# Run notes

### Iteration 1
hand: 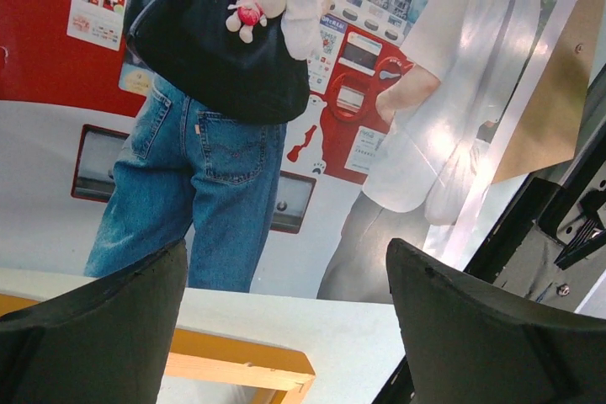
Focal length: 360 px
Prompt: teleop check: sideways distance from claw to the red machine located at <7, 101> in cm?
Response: left: 10.3 cm


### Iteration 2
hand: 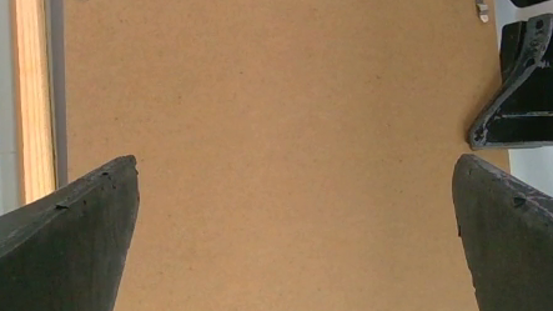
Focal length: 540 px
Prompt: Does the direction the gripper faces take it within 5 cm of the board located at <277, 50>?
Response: no

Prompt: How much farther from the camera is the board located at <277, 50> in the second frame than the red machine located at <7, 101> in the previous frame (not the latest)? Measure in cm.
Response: 22.1 cm

